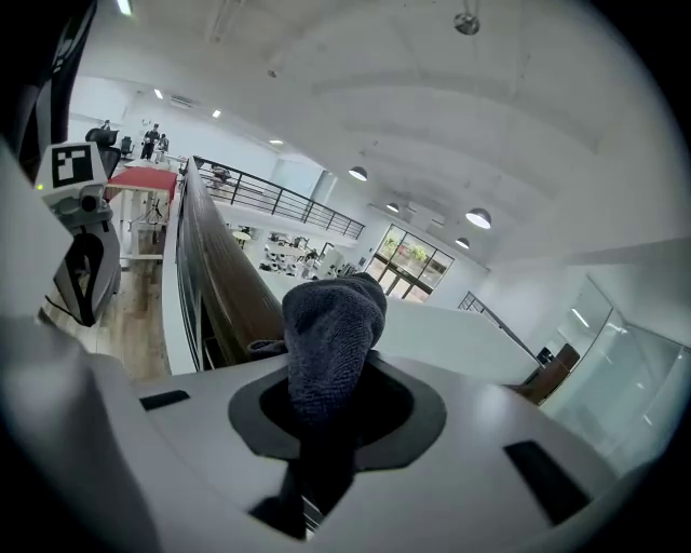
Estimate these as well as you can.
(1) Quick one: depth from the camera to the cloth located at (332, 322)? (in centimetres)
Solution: 9.0 cm
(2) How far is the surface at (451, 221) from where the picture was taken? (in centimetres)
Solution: 495.8 cm
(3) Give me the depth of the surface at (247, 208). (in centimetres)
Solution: 348.2 cm
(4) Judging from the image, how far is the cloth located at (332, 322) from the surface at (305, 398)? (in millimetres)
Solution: 44 mm
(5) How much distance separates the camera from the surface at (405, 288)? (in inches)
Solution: 270.2 in
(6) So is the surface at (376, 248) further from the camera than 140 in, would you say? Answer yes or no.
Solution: Yes
